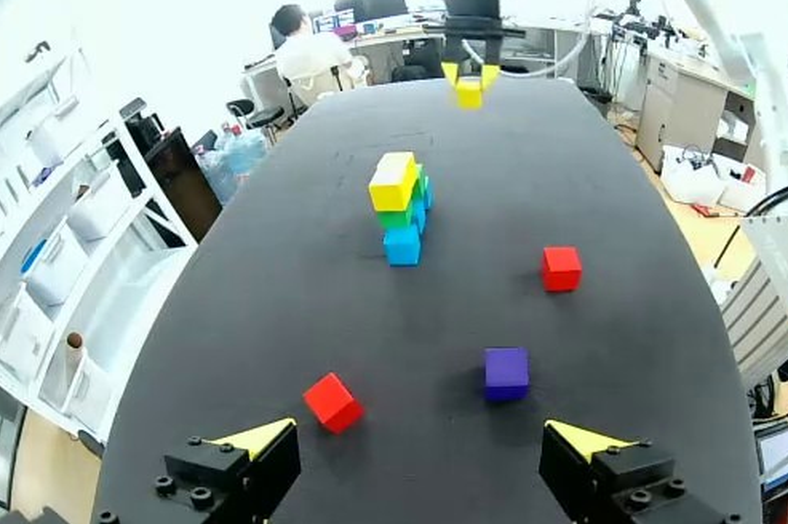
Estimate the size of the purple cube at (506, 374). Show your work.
Physical span ≈ 3.0 cm
Edges: (486, 374), (528, 374)
Span in pixels = 528 - 486 = 42 px
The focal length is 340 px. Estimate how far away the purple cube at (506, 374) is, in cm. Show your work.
Distance from the camera = focal length × physical span / span in pixels = 340 × 3.0 / 42 = 24.3 cm
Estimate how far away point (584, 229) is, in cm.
34.9
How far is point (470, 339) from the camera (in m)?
0.285
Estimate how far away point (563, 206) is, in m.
0.375
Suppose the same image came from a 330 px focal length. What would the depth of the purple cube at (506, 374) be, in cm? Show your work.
Distance from the camera = focal length × physical span / span in pixels = 330 × 3.0 / 42 = 23.6 cm
